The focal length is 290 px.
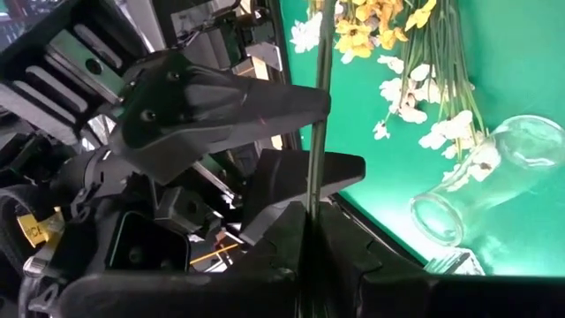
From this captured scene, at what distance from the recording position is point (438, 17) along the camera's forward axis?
0.906 ft

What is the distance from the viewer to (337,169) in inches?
5.71

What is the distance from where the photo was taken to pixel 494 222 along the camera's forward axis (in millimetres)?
347

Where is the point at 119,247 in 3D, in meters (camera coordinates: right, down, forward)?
(-0.071, 0.037, 0.122)

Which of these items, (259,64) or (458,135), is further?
(259,64)

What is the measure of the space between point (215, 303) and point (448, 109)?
330 millimetres

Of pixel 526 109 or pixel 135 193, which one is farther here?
pixel 526 109

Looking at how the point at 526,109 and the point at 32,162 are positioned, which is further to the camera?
the point at 526,109

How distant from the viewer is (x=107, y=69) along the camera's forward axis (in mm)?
111

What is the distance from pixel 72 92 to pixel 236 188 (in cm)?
9.0

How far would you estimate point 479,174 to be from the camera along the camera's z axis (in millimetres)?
256

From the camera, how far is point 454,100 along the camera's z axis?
0.968 ft

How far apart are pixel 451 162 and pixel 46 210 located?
0.398m

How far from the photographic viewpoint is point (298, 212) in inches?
3.52

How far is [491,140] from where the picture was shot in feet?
0.934

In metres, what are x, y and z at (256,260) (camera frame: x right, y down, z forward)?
(-0.006, 0.021, 0.061)
